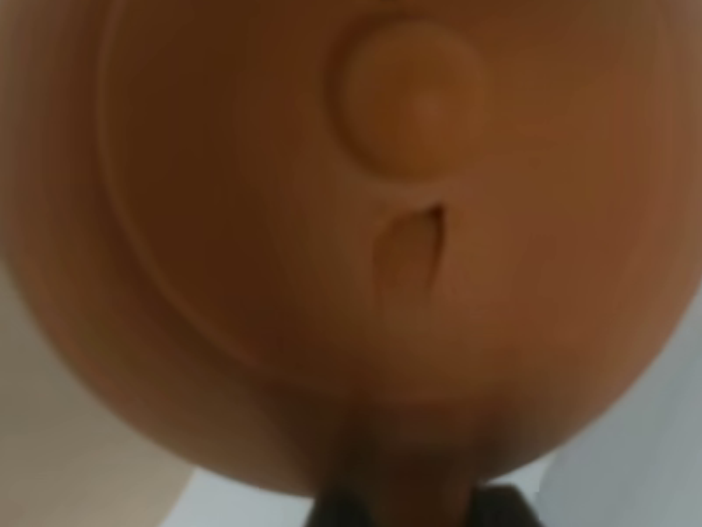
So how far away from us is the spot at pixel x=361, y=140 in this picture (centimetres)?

About 12.2 centimetres.

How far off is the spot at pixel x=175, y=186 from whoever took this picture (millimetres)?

About 122 millimetres.

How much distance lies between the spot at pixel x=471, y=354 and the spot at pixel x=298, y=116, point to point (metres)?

About 0.034 metres.

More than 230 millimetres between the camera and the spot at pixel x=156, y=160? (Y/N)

N.

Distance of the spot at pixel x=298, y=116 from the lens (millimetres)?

About 122 millimetres.

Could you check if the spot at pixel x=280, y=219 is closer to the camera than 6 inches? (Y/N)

Y.

